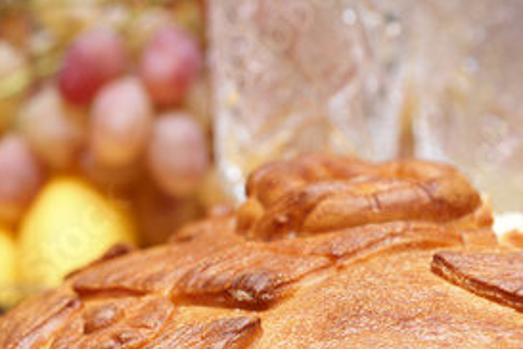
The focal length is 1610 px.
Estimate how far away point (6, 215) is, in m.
0.68
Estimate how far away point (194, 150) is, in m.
0.64
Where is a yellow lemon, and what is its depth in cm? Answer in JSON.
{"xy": [69, 231], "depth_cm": 65.2}
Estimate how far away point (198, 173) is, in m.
0.64
